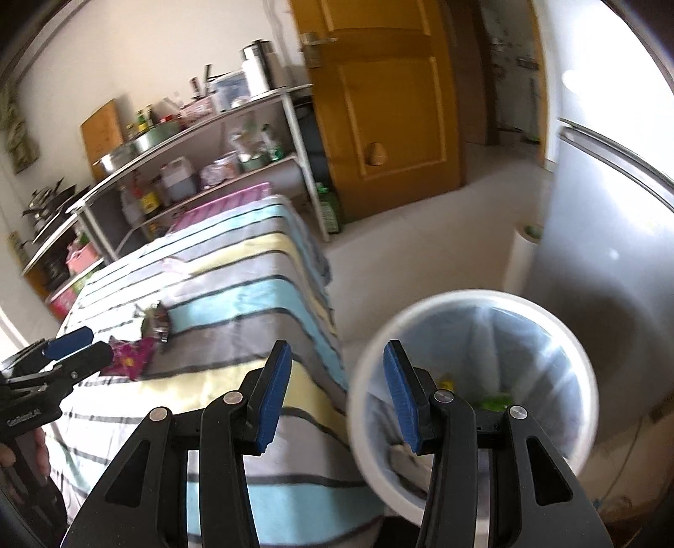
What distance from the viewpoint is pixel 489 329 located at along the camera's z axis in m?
0.27

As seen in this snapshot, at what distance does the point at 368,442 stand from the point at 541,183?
209.3 centimetres

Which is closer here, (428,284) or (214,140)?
(428,284)

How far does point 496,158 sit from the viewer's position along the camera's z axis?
1.76 meters

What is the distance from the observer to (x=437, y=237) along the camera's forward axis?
1109 millimetres

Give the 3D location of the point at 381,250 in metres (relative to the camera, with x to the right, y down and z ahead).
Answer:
(0.200, -0.146, 1.117)

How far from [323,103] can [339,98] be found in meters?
0.07

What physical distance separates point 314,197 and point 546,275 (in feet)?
3.05

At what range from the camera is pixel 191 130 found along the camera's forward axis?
0.76m

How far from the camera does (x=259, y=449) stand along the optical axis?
0.06 meters

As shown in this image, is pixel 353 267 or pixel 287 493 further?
pixel 353 267

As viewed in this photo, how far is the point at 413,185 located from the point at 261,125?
2.800 feet

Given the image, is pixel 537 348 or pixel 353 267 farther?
pixel 353 267

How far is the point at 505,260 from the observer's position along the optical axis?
35.96 inches

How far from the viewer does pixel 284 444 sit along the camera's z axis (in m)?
0.15

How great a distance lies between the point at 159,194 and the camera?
3.556 feet

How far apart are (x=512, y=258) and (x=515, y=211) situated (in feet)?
2.29

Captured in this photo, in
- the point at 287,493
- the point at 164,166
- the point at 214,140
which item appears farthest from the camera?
the point at 214,140

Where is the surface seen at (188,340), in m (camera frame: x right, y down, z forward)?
(-0.154, 0.059, 0.238)

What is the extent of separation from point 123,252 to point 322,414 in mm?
1339

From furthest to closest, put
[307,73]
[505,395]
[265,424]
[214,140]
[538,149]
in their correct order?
[538,149], [214,140], [307,73], [505,395], [265,424]

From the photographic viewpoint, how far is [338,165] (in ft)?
3.70

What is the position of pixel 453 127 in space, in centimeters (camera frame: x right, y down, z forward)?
(64.3, -85.3, 112.2)
